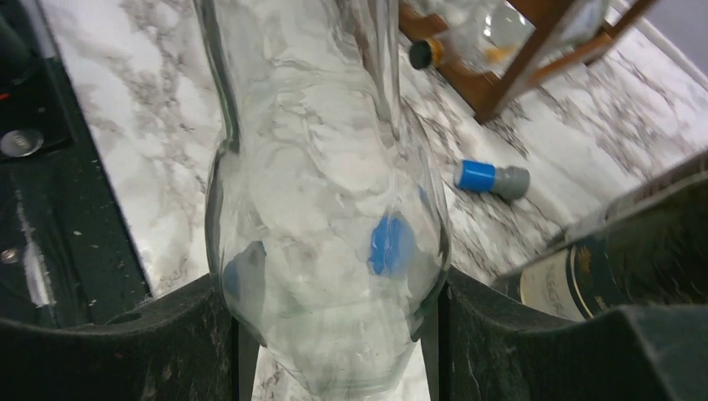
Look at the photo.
depth diff pixel [673, 42] - pixel [649, 345] (inches): 19.4
pixel [594, 152] compared to pixel [22, 203], nearer: pixel [22, 203]
depth at pixel [433, 357] (inches): 4.6
estimated 3D distance, pixel [673, 42] to pixel [649, 345] (inches): 27.8
